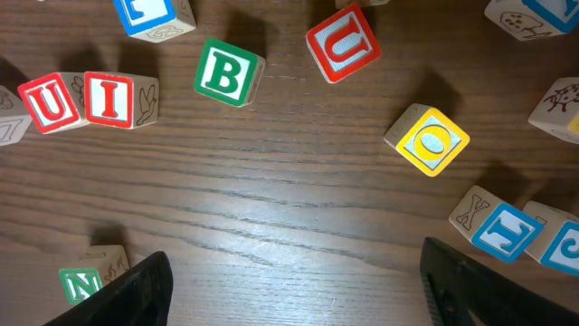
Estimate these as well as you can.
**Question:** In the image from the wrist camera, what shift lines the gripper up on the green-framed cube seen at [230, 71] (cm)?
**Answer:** left 3.1cm, up 4.9cm

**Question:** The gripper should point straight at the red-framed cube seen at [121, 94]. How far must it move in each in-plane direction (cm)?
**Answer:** left 9.4cm, up 3.7cm

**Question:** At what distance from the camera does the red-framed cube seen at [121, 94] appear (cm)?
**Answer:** approx. 16.6cm

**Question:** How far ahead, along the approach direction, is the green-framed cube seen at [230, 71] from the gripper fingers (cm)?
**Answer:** approx. 9.2cm

